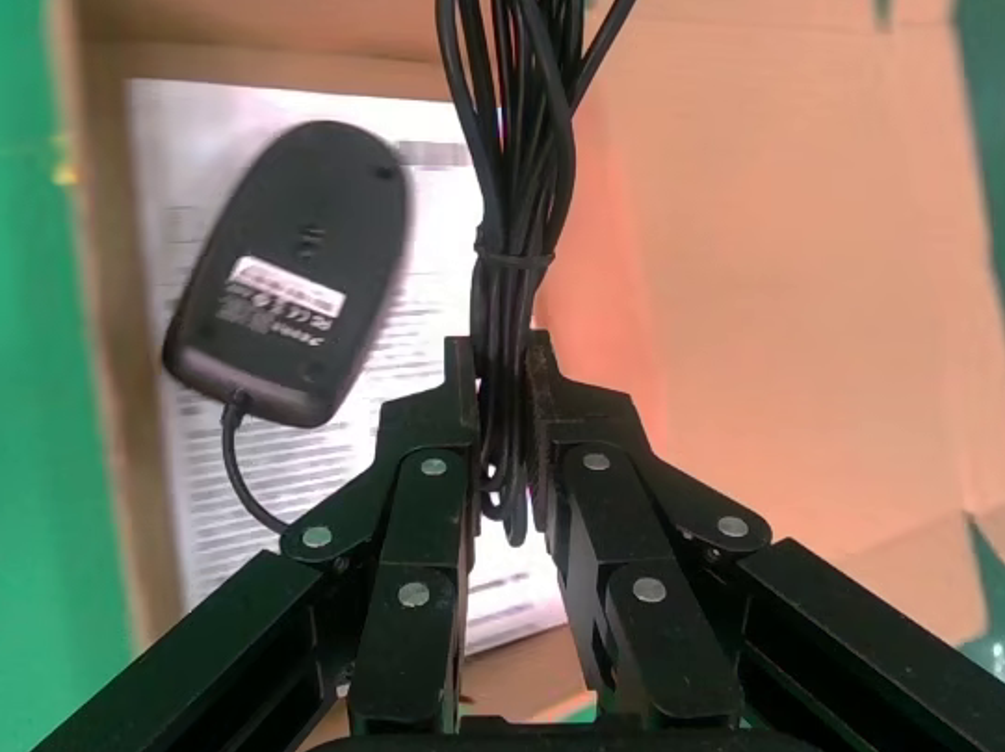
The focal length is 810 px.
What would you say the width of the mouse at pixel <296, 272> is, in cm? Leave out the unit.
6.0

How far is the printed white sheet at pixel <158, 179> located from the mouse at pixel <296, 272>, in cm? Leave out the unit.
5.6

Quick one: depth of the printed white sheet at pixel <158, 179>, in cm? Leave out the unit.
26.3

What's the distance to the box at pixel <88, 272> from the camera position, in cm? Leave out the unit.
23.5

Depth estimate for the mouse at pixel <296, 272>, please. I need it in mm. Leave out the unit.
258

